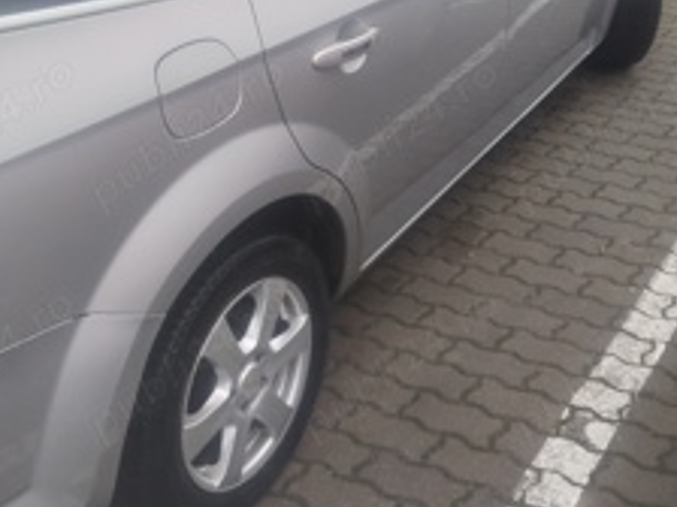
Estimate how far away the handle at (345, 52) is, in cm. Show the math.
Endpoints: (311, 64), (377, 37)
Real span ≈ 13.3 cm
Span in the image = √((377 - 311)² + (64 - 37)²) = 71 px
Focal length ≈ 910 px
Distance = focal length × real span / span in the image = 910 × 13.3 / 71 = 170.5 cm
